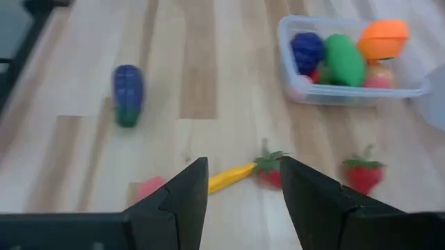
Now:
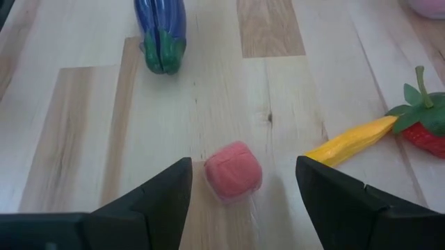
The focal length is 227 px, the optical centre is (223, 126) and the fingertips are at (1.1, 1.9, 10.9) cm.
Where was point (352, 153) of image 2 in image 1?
[227, 183]
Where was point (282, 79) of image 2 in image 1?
[200, 134]
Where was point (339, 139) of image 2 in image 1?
[221, 175]
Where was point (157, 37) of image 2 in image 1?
[124, 106]
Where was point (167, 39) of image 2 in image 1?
[130, 108]
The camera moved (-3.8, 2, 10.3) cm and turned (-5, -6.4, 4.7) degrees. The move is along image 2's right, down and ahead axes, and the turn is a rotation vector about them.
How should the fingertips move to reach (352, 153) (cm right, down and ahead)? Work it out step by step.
In image 1: (227, 183)
Lens distortion: small
Without the rotation = (227, 183) rotated by (5, 6.4, -4.7) degrees = (256, 161)
Disparity in x = 256 - 352 = -96 px
Pixels from centre = 256 - 223 = 33 px
Depth = (focal length * move right - pixels from centre * move ahead) / disparity = (227 * (-3.8) - 33 * 10.3) / (-96) = (-862.6 - 339.9) / (-96) = -1202.5 / (-96) = 12.5 cm
Right of the camera = (x - centre x) * depth / focal length = (352 - 223) * 12.5 / 227 = 7.1 cm
Down from the camera = (y - centre y) * depth / focal length = (153 - 126) * 12.5 / 227 = 1.5 cm
Offset = (right, down, depth) - fingertips = (7.1, 1.5, 12.5) - (1.1, 1.9, 10.9) = (6.0, -0.4, 1.6) cm
Between the fingers? no
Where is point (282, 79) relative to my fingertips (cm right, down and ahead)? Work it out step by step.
In image 1: (200, 134)
Lens distortion: small
Without the rotation = (200, 134) rotated by (5, 6.4, -4.7) degrees = (225, 115)
Disparity in x = 225 - 282 = -57 px
Pixels from centre = 225 - 223 = 2 px
Depth = (focal length * move right - pixels from centre * move ahead) / disparity = (227 * (-3.8) - 2 * 10.3) / (-57) = (-862.6 - 20.6) / (-57) = -883.2 / (-57) = 15.5 cm
Right of the camera = (x - centre x) * depth / focal length = (282 - 223) * 15.5 / 227 = 4.0 cm
Down from the camera = (y - centre y) * depth / focal length = (79 - 126) * 15.5 / 227 = -3.2 cm
Offset = (right, down, depth) - fingertips = (4.0, -3.2, 15.5) - (1.1, 1.9, 10.9) = (2.9, -5.1, 4.6) cm
Between the fingers? no
